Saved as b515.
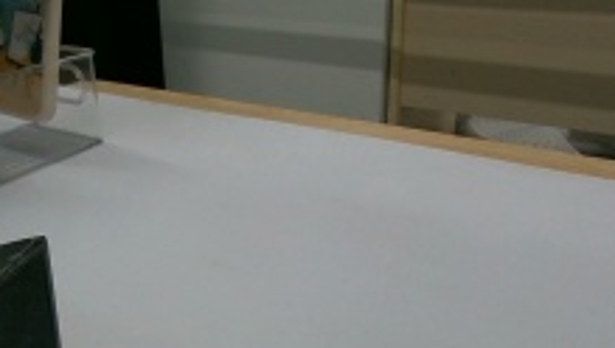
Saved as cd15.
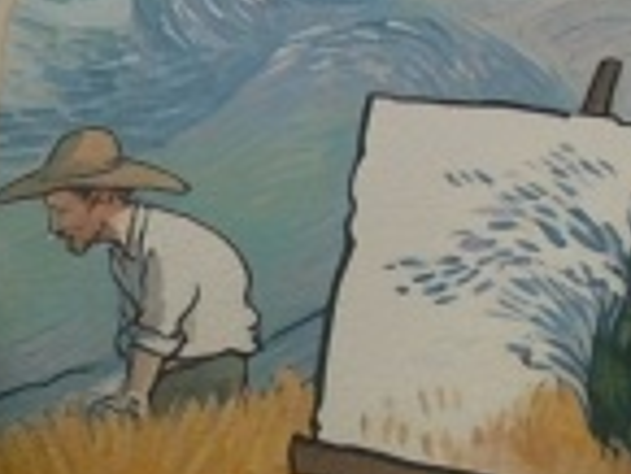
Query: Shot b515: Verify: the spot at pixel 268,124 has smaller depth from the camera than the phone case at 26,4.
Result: no
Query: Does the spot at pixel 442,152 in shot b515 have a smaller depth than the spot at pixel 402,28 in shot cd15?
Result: no
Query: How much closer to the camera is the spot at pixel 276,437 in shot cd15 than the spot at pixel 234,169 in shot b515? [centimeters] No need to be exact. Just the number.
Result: 35
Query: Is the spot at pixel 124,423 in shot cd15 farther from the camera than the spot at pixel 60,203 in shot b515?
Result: no
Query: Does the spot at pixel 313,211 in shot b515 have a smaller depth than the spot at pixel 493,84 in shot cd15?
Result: no
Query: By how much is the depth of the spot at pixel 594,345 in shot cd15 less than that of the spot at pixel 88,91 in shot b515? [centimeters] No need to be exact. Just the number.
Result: 39
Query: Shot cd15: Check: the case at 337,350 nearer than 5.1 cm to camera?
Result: no
